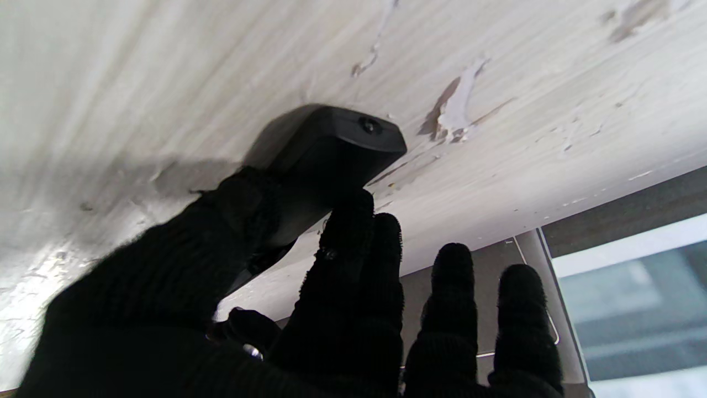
estimated depth of the point at (507, 188) ... 7.8 inches
viewer distance to the point at (332, 62) ... 2.9 inches
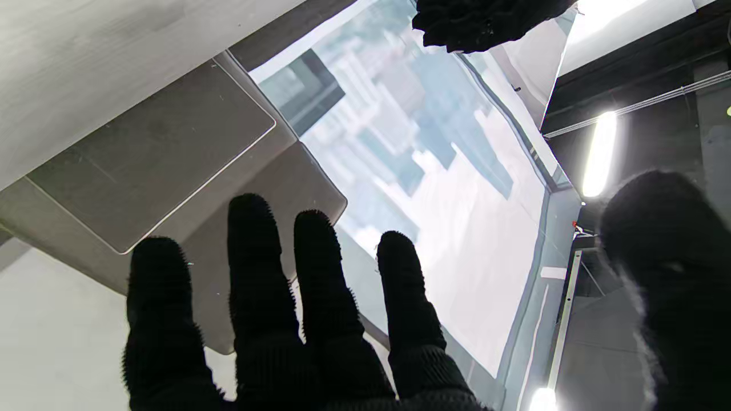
estimated depth of the point at (599, 79) ... 151.8 inches
viewer distance to the point at (253, 297) ... 3.4 inches
